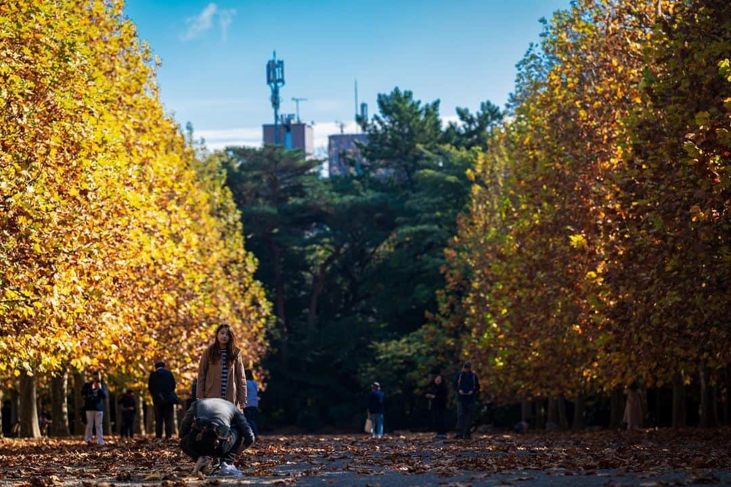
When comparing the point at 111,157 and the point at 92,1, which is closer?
the point at 111,157

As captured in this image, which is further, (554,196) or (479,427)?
(479,427)

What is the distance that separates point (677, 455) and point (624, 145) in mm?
7065

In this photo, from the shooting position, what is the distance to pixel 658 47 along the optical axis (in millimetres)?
23219

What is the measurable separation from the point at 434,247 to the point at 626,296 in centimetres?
4606

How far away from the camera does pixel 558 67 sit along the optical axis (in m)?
33.2

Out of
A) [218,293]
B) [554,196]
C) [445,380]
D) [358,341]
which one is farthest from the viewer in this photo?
[358,341]

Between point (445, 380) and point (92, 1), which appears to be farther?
point (445, 380)

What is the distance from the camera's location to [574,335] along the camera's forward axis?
101 ft

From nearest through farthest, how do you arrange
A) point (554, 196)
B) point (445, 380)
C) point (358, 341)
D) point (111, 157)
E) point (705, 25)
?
point (705, 25) < point (111, 157) < point (554, 196) < point (445, 380) < point (358, 341)

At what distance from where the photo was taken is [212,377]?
50.3 ft

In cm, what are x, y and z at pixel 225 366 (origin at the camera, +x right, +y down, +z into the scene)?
(-169, 149, 1533)

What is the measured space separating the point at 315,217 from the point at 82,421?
36225mm

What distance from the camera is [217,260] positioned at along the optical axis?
49.1 m

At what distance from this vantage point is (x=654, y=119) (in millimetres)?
22406

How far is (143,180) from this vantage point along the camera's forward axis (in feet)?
108

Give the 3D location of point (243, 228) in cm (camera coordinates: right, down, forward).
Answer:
(-701, -84, 7281)

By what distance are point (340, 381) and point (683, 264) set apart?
178ft

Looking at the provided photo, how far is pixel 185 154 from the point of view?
47.6 m

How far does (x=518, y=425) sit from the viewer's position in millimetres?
50594

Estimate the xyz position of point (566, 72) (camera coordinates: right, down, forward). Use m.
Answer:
(5.23, -4.44, 32.97)

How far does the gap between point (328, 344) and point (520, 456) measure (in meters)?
53.2

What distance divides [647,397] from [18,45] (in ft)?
105
